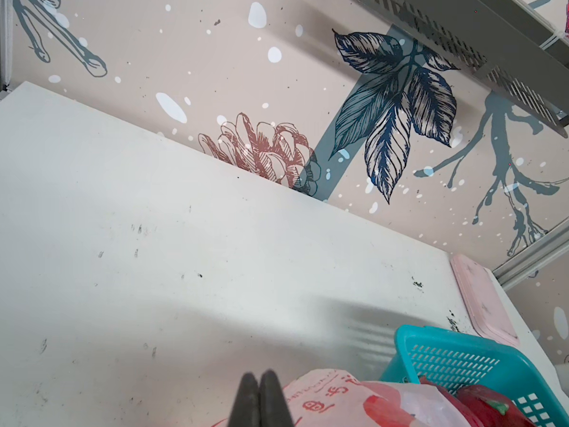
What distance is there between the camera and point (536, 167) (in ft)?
2.409

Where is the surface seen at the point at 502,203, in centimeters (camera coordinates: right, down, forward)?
(49.9, -2.3, 79.1)

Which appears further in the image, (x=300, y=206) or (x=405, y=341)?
(x=300, y=206)

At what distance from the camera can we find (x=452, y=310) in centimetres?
68.3

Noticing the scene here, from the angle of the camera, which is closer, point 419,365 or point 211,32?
point 419,365

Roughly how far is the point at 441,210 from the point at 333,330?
0.457m

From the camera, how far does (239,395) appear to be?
0.083 metres

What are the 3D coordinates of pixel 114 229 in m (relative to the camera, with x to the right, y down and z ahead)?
(-0.218, 0.018, 0.394)

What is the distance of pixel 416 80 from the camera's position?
58.5cm

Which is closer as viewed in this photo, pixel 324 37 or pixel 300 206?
pixel 324 37

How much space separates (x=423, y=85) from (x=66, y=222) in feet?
1.970

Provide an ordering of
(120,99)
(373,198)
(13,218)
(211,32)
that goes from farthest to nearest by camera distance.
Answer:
1. (373,198)
2. (120,99)
3. (211,32)
4. (13,218)

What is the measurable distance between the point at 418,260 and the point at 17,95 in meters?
0.804

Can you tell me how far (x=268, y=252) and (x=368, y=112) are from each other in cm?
31.3

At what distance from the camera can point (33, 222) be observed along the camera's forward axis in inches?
13.53

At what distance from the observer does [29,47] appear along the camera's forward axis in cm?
46.2

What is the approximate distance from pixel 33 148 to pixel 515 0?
0.685m

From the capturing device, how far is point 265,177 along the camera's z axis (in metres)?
0.668

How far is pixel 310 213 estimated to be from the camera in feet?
2.134

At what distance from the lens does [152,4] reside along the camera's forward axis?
0.454 meters

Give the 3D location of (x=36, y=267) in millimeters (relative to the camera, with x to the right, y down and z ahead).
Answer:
(-260, 52, 317)

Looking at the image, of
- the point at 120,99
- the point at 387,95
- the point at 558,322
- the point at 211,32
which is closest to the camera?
the point at 211,32

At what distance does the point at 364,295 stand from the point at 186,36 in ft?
1.623
